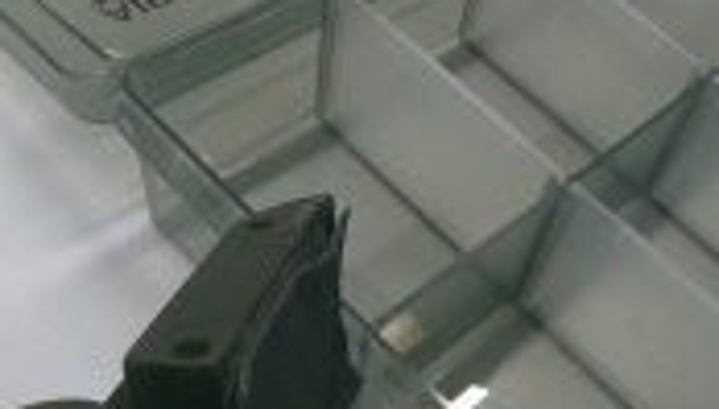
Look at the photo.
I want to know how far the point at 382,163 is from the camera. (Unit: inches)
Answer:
Approximately 8.0in.
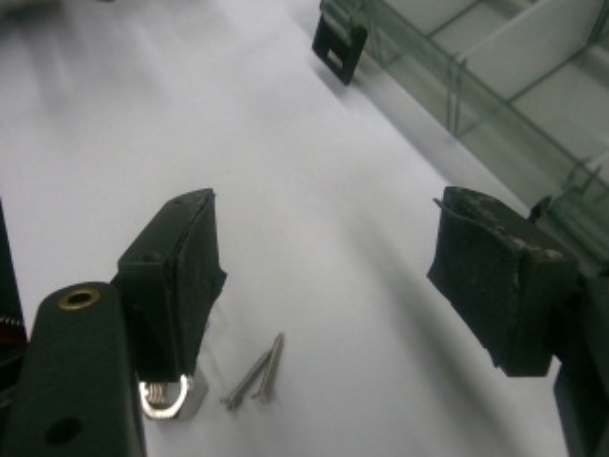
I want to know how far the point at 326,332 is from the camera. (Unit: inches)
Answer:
Approximately 5.7in.
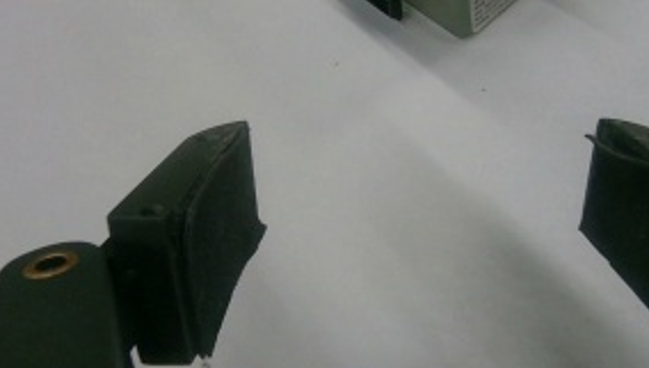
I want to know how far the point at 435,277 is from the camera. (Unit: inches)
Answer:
Approximately 5.2in.
